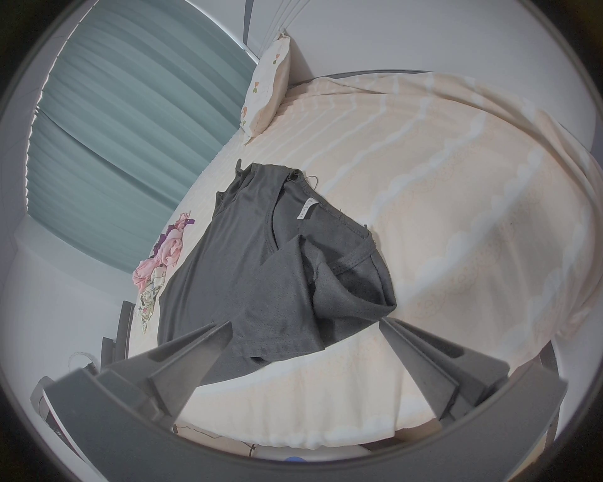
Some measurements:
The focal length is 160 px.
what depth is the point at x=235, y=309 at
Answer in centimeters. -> 18.9 cm
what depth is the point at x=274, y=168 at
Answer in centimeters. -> 27.9 cm
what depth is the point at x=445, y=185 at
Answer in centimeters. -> 10.9 cm
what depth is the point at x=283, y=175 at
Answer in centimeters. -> 24.1 cm
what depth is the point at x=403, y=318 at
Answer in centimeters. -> 9.6 cm
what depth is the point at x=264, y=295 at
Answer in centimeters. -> 16.0 cm
